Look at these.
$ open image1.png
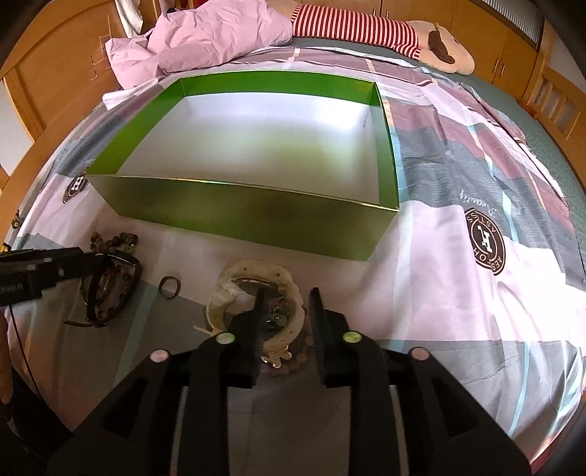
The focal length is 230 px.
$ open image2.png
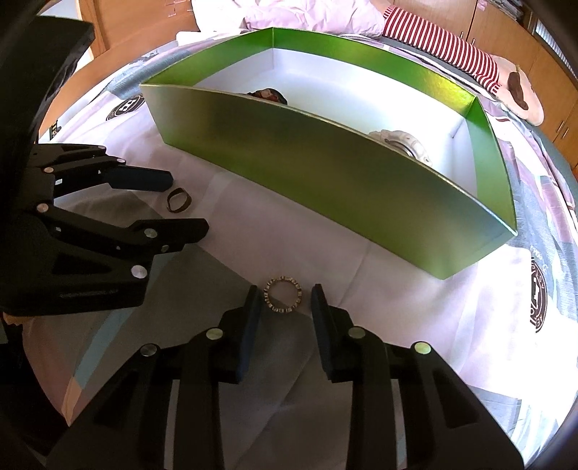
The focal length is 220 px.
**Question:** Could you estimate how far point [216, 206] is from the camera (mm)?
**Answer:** 151 mm

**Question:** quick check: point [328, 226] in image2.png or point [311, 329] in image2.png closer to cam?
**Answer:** point [311, 329] in image2.png

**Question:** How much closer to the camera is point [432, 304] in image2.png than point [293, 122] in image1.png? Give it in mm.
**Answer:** 159 mm

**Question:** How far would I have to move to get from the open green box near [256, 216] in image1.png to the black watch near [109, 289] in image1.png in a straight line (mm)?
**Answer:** 169 mm

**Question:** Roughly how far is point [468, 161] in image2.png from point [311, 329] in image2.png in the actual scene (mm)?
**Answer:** 199 mm

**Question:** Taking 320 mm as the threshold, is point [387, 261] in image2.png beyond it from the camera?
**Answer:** no

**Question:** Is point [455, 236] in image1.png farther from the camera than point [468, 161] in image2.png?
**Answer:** yes

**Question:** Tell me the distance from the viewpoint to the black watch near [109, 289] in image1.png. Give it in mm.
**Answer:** 167 mm

